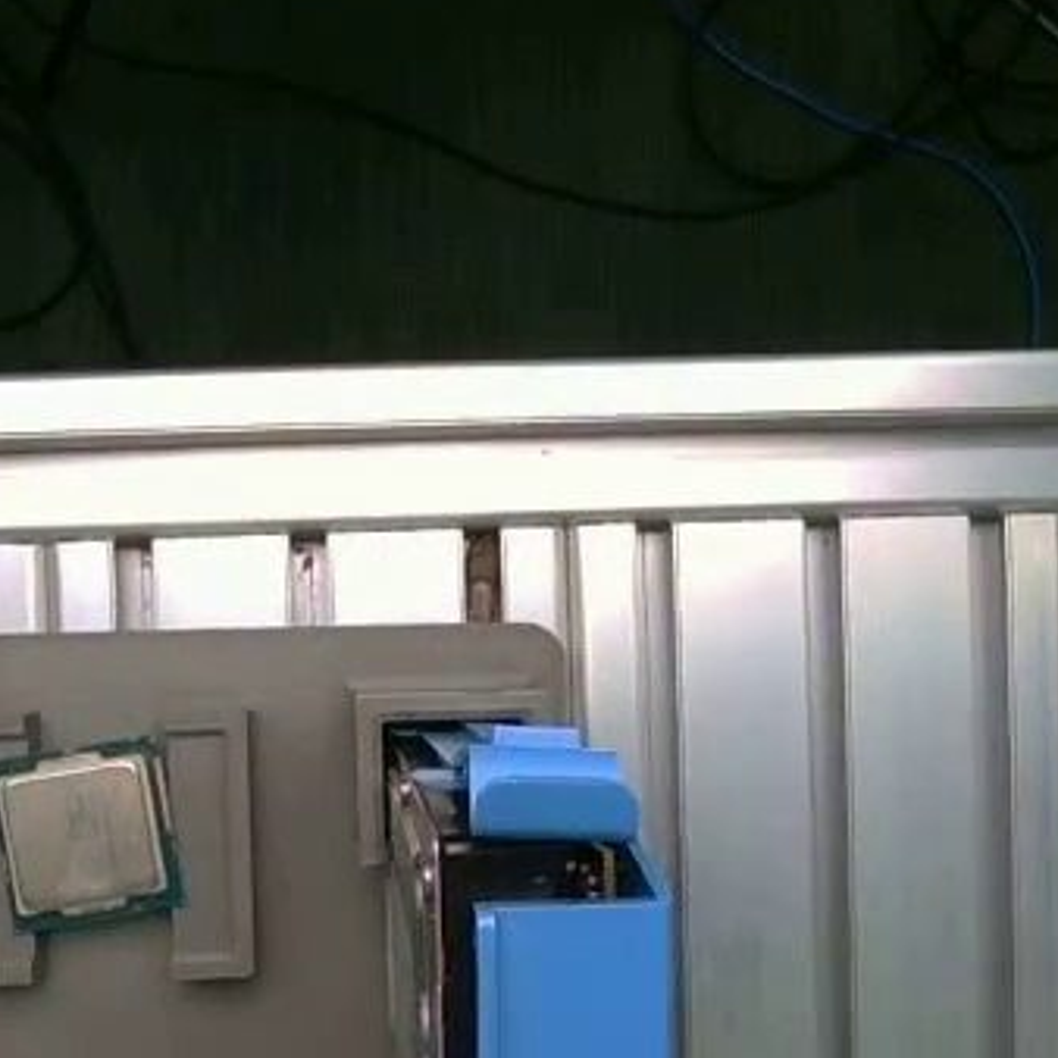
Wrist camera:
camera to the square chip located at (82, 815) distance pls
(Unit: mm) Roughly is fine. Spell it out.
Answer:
Two hundred sixty-four millimetres
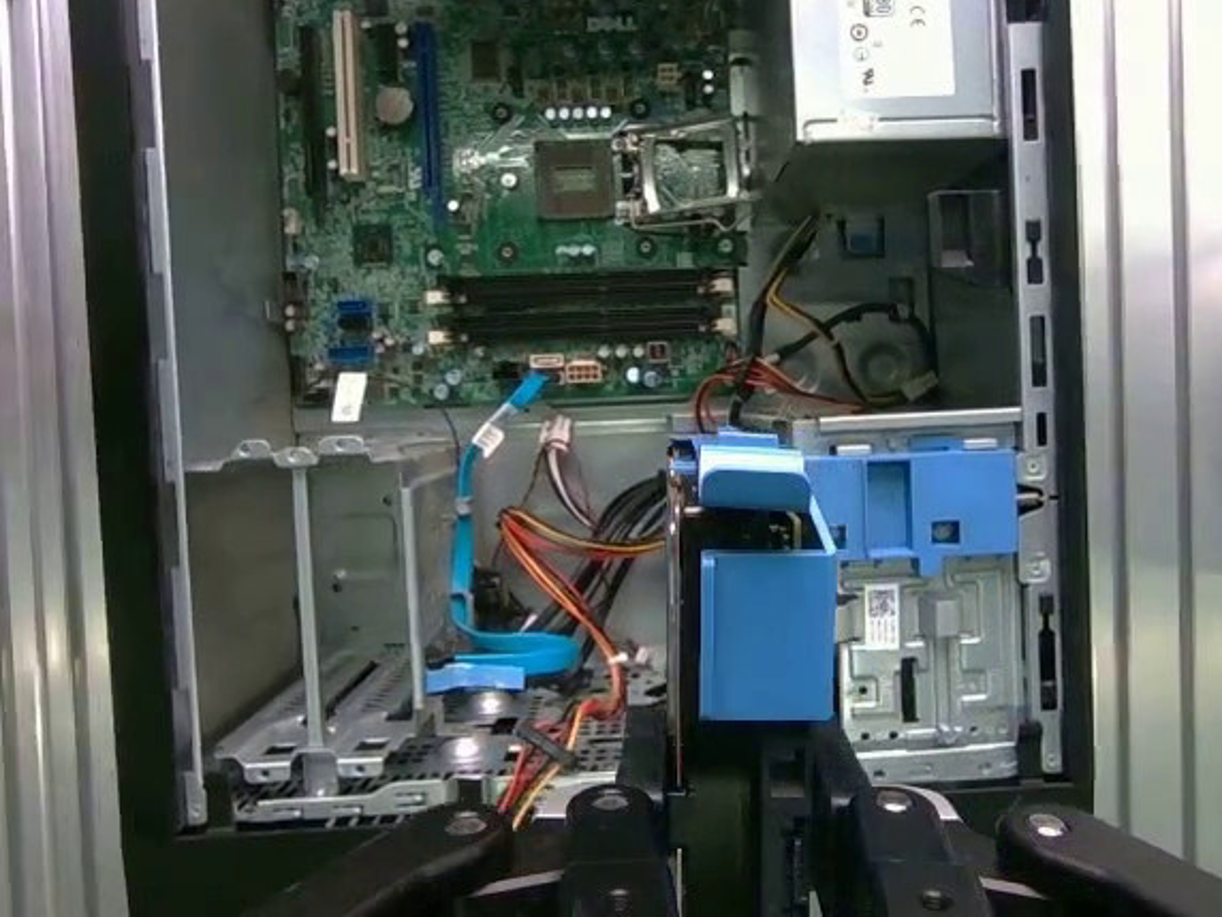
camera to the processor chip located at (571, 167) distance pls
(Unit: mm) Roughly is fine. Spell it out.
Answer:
Four hundred fifty-two millimetres
